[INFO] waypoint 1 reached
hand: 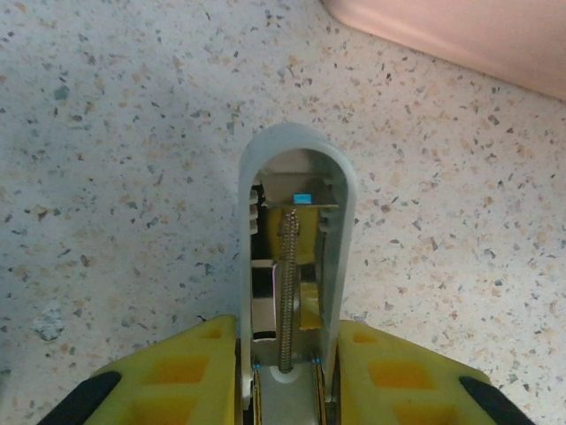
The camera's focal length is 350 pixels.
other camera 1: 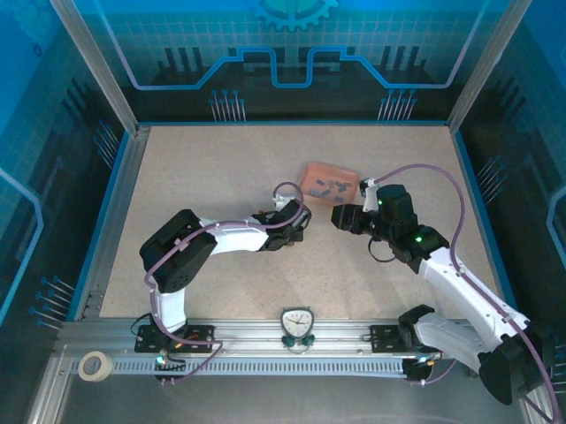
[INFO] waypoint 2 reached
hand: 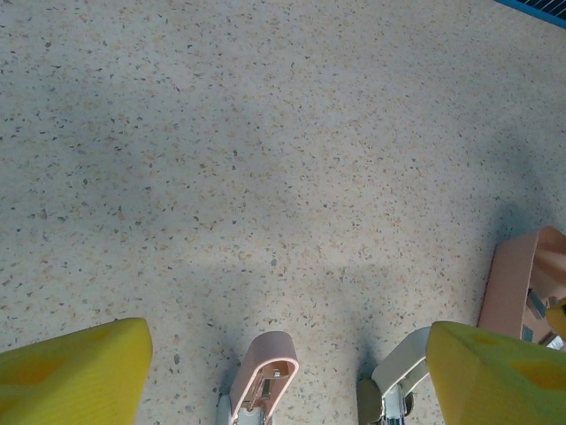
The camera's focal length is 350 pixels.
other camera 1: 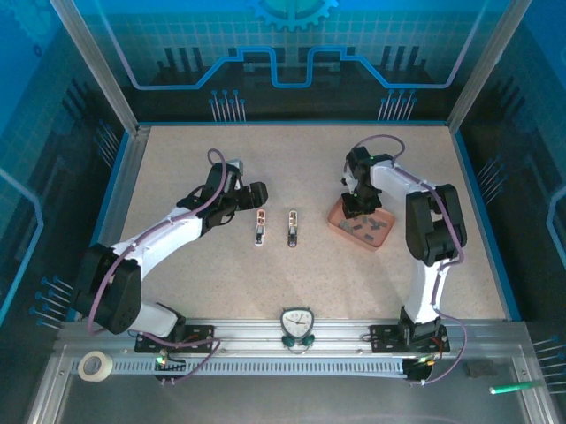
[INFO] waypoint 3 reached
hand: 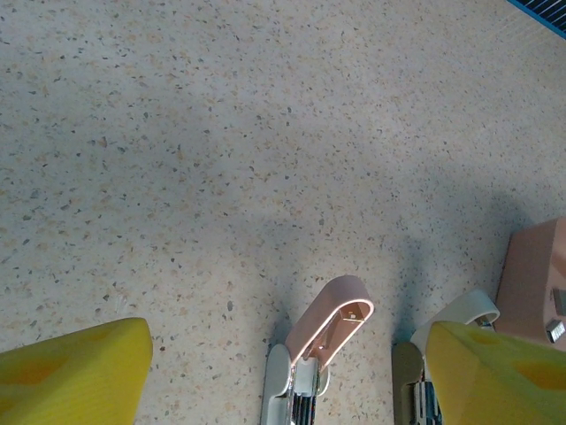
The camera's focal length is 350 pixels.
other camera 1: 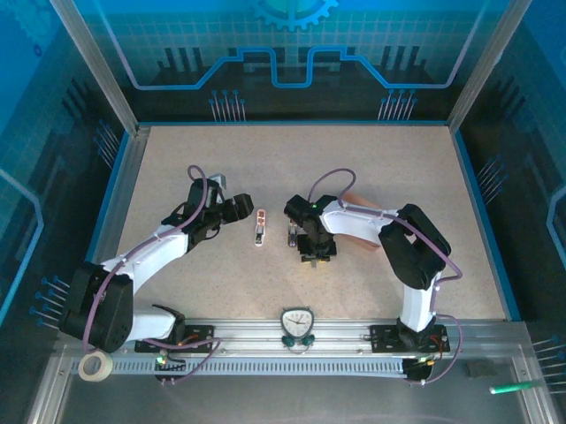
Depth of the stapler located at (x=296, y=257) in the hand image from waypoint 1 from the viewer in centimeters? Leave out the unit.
7.8
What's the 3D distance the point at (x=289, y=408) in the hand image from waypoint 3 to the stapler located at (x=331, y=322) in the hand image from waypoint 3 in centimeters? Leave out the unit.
5.1
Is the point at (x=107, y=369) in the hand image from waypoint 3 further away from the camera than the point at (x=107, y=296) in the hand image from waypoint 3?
No
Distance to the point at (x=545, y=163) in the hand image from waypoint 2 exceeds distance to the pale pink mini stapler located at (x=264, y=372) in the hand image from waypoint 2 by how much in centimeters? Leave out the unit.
23.7
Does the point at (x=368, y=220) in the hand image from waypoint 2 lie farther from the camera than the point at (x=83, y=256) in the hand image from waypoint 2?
Yes
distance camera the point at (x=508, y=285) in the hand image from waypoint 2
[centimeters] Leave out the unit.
28.5
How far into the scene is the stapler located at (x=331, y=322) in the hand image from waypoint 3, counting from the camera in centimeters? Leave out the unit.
17.5
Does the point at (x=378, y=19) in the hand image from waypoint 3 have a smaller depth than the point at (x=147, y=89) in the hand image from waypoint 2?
No
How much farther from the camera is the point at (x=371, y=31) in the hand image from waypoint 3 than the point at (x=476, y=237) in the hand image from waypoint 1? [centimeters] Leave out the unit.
19.1
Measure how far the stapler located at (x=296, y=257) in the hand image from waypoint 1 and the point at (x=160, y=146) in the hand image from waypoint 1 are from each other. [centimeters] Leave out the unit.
6.2
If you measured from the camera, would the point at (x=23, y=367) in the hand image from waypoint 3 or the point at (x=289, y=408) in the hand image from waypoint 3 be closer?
point at (x=23, y=367) in the hand image from waypoint 3
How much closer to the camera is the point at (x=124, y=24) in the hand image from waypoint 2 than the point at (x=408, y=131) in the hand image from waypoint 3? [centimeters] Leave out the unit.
5.9
